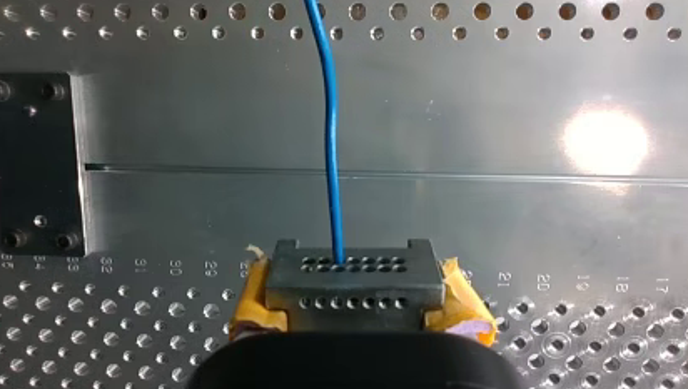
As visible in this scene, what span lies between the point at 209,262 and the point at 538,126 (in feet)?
0.617

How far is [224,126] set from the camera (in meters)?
0.265

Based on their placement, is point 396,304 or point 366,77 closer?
point 396,304

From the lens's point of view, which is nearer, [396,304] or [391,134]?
[396,304]

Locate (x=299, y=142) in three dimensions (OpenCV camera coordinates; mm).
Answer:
(-23, -27, 263)

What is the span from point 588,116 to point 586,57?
0.091ft

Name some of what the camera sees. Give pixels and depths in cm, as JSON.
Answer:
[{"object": "grey block", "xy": [356, 272], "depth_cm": 12.7}]

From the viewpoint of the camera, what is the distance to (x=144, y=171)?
0.273 m

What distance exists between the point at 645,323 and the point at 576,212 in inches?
2.78

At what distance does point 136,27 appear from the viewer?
26.1 cm

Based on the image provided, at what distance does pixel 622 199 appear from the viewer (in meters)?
0.254

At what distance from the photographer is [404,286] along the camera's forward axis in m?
0.122

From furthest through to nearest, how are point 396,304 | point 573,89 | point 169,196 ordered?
point 169,196, point 573,89, point 396,304

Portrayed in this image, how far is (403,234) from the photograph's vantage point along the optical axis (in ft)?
0.876

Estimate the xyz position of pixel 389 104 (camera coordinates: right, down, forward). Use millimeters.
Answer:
(23, -46, 256)

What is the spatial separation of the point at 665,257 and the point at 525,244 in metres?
0.070

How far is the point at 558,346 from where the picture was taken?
270 millimetres

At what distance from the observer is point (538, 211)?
0.849 ft
